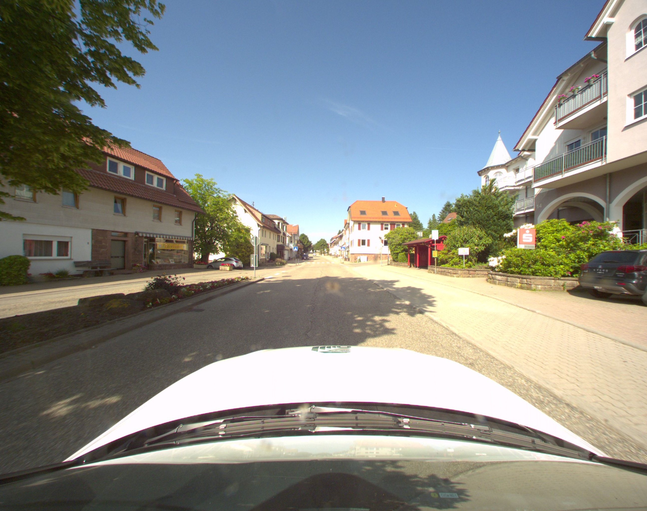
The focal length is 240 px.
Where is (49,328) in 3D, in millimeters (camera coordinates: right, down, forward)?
(-5072, 1330, 4406)

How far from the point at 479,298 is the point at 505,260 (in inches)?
167

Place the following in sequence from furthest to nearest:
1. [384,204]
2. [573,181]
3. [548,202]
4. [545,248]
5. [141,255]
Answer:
1. [384,204]
2. [141,255]
3. [548,202]
4. [573,181]
5. [545,248]

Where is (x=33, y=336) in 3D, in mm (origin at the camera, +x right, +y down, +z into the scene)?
(-4843, 1344, 3977)

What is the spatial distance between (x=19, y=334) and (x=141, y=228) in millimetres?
16930

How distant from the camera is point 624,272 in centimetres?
675

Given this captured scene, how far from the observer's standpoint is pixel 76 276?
14.2 meters

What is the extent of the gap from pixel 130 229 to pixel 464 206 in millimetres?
24560

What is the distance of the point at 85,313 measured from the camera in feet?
17.9

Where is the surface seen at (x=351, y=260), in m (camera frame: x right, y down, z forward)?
(4.80, 1.23, 50.58)

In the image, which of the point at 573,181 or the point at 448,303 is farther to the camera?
the point at 573,181

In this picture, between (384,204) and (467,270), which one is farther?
(384,204)

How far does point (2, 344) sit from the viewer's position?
11.9 feet

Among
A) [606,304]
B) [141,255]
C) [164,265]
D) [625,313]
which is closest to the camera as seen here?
[625,313]

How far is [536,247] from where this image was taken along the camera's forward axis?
11.3m

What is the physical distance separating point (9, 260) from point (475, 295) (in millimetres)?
20191

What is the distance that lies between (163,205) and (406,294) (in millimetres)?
20376

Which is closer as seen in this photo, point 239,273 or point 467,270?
point 467,270

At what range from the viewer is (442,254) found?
17843mm

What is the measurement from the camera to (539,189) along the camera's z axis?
52.4 ft

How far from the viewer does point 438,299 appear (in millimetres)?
8049

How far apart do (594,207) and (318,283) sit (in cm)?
1871

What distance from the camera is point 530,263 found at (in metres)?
9.98
